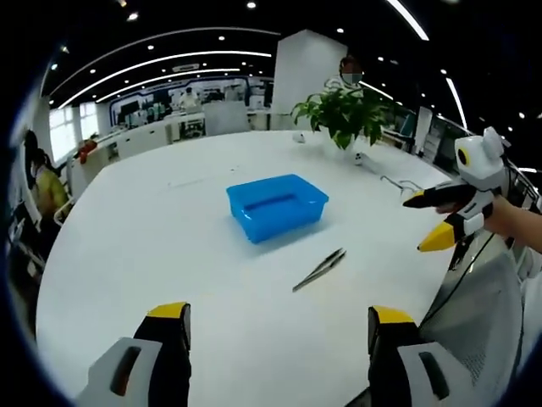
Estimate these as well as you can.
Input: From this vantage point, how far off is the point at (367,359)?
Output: 15 cm
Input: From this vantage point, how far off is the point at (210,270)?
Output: 25 cm
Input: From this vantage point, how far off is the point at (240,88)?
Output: 387 cm
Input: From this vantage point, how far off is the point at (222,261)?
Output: 26 cm
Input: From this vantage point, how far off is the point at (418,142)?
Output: 401 cm
